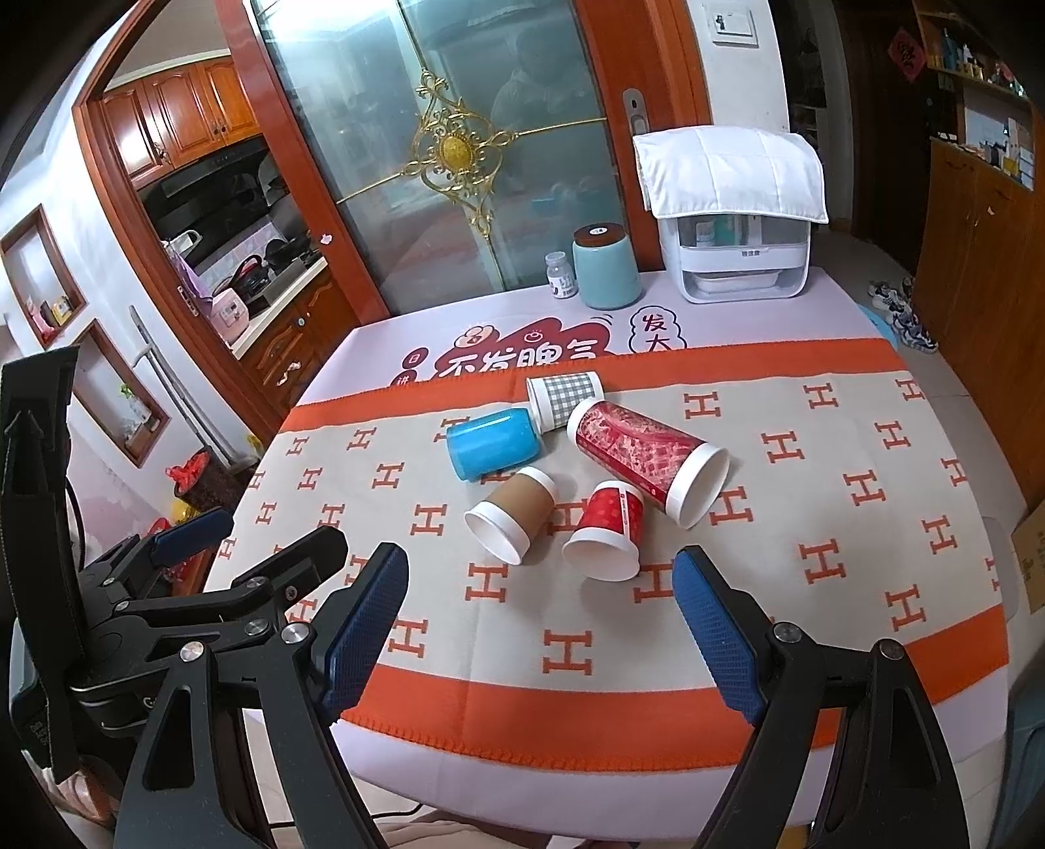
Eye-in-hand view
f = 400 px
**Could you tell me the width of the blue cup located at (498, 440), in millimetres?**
69 mm

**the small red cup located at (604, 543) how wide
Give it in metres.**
0.06 m

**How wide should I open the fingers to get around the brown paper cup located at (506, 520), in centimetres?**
6 cm

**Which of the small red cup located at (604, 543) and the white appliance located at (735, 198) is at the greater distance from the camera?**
the white appliance

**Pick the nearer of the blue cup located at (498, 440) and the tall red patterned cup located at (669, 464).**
the tall red patterned cup

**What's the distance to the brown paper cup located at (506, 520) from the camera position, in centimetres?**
39 cm

